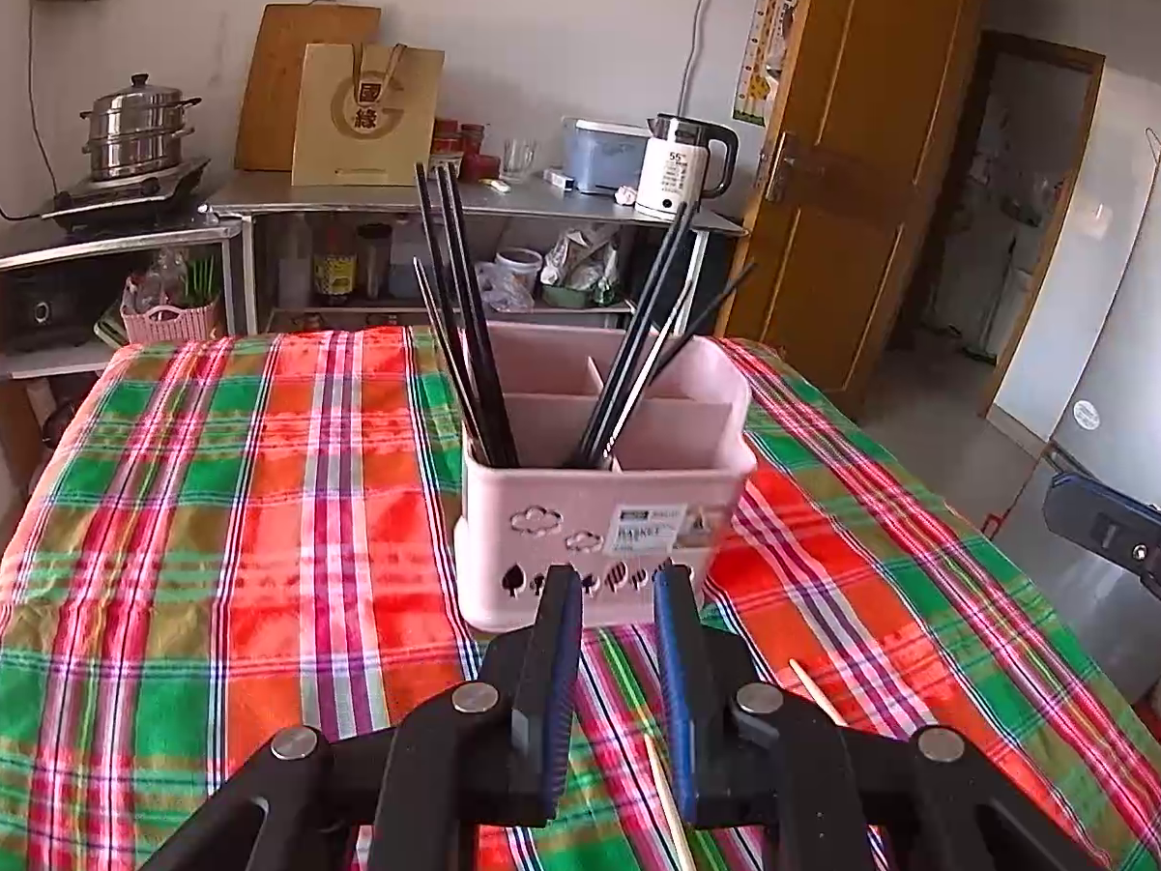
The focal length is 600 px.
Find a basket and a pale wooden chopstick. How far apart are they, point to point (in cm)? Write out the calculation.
Basket: at (665, 501), depth ≈ 29.2 cm
Pale wooden chopstick: at (686, 854), depth ≈ 21.6 cm
Gap in the image plane ≈ 15.5 cm
Depth gap = 29.2 - 21.6 = 7.6 cm
Distance = √(gap in the image plane² + depth gap²) = √(15.5² + 7.6²) = 17.3 cm
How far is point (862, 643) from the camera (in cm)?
34.7
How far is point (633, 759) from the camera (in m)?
0.258
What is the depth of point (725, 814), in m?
0.064
